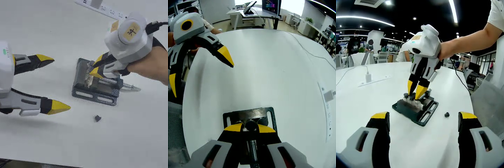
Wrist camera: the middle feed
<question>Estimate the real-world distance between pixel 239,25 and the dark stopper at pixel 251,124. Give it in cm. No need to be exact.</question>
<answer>311</answer>
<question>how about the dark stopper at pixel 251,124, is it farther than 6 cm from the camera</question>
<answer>yes</answer>
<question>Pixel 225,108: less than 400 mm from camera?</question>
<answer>yes</answer>
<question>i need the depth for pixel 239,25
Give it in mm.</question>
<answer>2148</answer>
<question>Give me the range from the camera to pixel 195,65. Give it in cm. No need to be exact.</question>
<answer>27</answer>
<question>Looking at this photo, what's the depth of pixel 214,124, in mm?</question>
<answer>169</answer>
